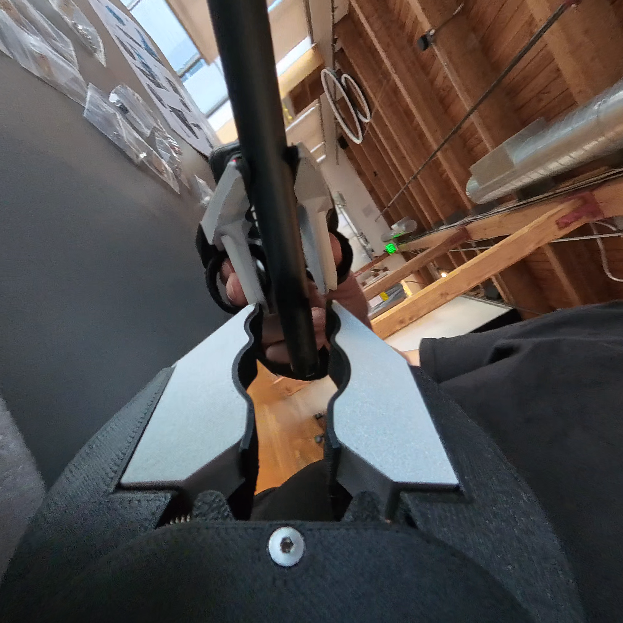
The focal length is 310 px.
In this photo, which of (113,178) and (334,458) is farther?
(113,178)

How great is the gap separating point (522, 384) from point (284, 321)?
0.20 m

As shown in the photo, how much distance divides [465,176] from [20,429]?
5521mm

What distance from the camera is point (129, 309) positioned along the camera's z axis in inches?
5.50

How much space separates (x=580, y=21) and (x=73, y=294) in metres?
3.41

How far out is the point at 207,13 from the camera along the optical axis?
4076 millimetres

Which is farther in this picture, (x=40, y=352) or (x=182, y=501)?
(x=40, y=352)

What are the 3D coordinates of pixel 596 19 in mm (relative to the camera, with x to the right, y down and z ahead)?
(1849, -1890, 2260)

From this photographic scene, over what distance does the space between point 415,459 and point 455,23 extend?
465.5 cm

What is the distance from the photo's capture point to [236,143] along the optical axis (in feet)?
0.79

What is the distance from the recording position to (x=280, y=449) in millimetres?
2296

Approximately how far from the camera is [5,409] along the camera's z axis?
73 mm

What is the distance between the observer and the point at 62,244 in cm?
12.6

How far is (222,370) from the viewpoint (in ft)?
0.30

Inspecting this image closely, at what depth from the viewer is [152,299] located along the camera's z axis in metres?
0.16

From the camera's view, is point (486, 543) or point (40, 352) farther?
point (40, 352)

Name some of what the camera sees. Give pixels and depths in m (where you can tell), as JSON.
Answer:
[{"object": "screwdriver", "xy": [267, 164], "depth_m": 0.108}, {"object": "printed sheet", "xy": [152, 65]}, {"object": "dark grey table mat", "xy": [49, 243], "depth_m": 0.121}]

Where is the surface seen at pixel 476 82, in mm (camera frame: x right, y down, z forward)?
(1699, -2344, 3470)
